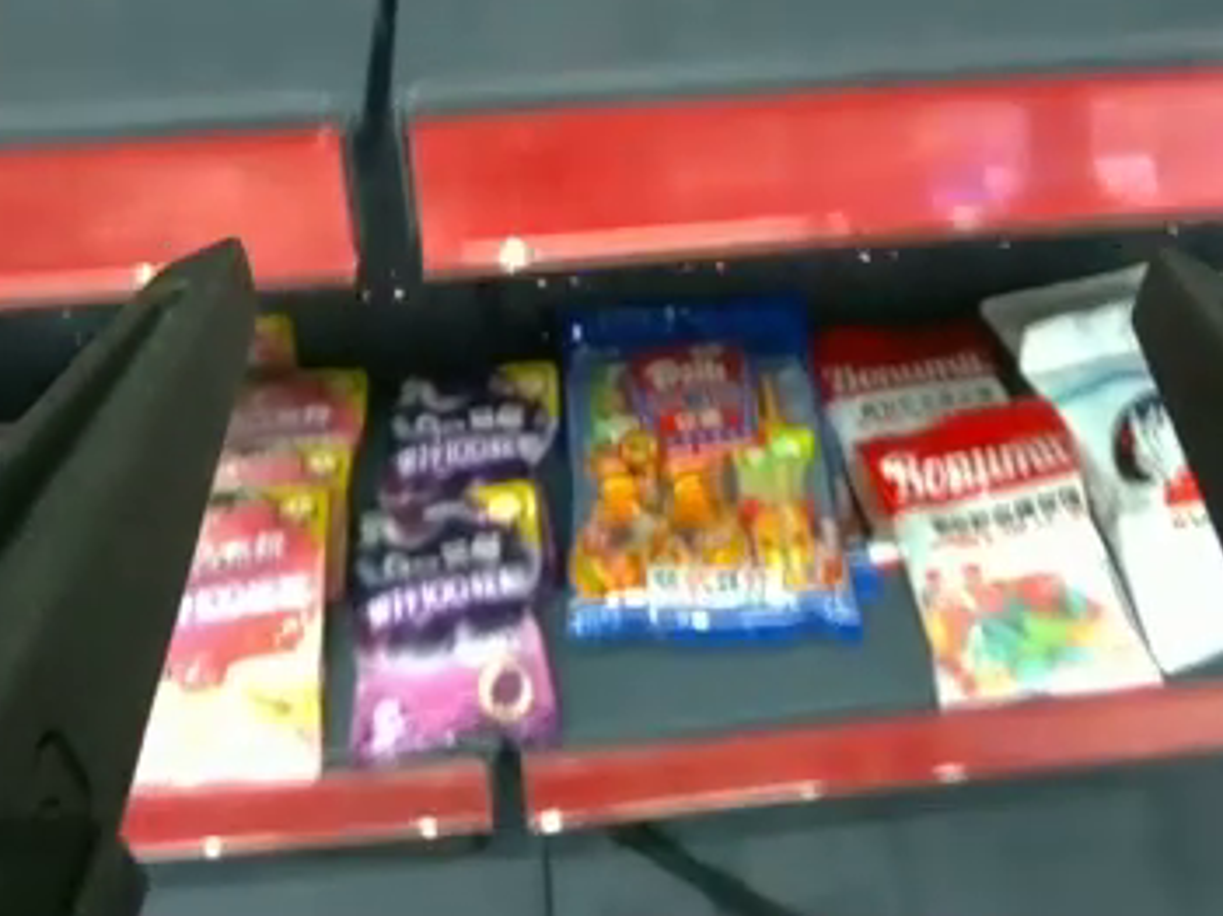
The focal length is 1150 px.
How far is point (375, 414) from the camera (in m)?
0.749
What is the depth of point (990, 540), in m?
0.652
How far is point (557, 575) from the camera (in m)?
0.665
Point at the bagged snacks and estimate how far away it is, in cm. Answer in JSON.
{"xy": [690, 477], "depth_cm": 67.8}
